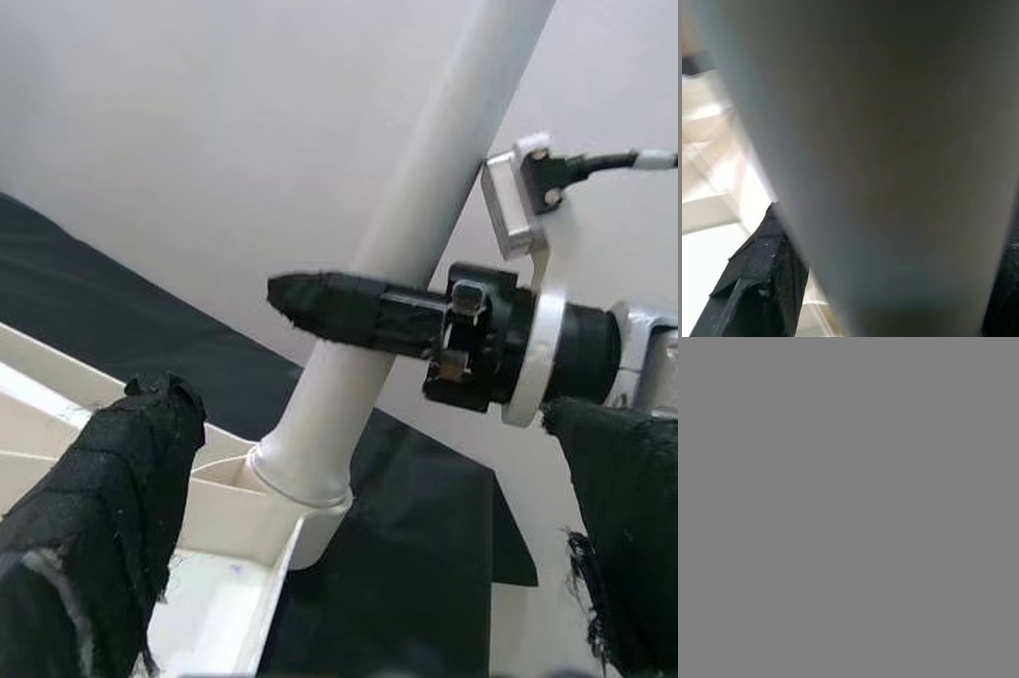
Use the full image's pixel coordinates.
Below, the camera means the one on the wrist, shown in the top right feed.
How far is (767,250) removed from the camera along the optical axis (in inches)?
2.61

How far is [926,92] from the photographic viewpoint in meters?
0.042

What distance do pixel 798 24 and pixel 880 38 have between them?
12mm

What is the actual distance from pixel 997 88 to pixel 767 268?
0.056m

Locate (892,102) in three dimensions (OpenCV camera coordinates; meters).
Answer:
(0.006, -0.010, 0.043)

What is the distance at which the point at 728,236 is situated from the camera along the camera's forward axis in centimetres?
24.6

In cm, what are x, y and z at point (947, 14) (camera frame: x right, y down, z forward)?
(1.3, -2.1, 3.9)

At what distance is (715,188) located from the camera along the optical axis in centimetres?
29.0

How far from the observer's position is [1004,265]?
0.062 metres

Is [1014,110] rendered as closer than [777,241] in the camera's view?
Yes

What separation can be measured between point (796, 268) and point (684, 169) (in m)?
0.305

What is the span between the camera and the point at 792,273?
72mm

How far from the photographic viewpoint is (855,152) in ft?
0.157

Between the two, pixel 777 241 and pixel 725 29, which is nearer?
pixel 725 29

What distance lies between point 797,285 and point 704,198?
0.759ft

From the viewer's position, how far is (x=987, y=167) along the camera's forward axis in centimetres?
4.8

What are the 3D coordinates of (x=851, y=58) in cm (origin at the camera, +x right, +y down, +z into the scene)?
(0.0, -1.6, 4.2)

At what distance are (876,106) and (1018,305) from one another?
5.4 cm

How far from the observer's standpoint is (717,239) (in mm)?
246

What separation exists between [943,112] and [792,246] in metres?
0.048
